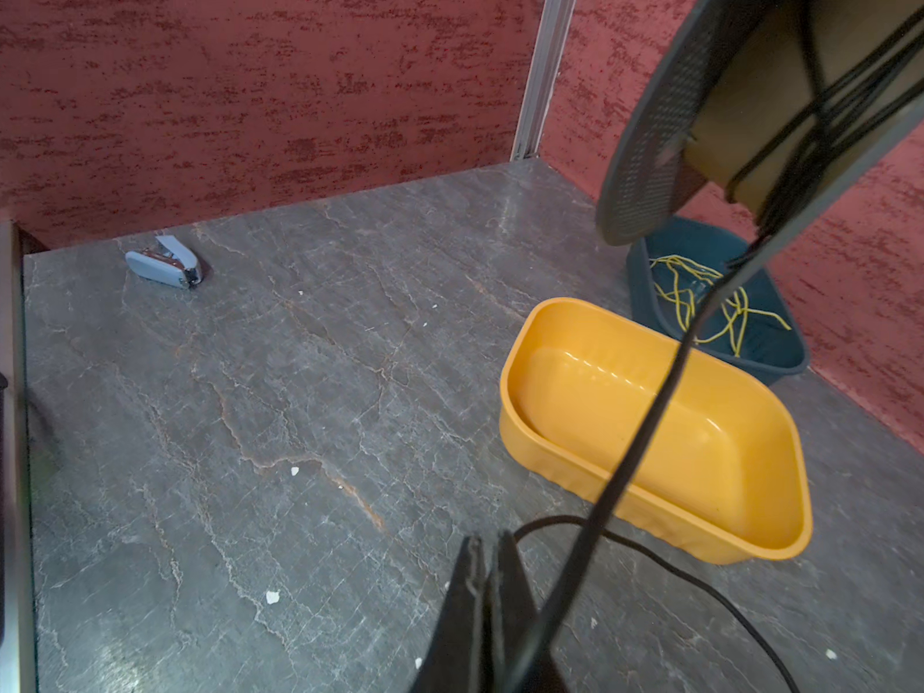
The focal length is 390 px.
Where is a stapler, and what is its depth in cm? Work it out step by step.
Location: (164, 269)
Edges: (159, 283), (173, 236)
Size in the image = sqrt((173 - 159)^2 + (283 - 236)^2) = 49 px
Actual size ≈ 4.8 cm
Distance = focal length * actual size / size in the image = 390 * 4.8 / 49 = 38.2 cm
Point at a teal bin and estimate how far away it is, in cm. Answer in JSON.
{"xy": [775, 351], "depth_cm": 43.0}
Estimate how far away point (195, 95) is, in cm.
44.0
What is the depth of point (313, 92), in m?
0.51
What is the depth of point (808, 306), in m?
0.50
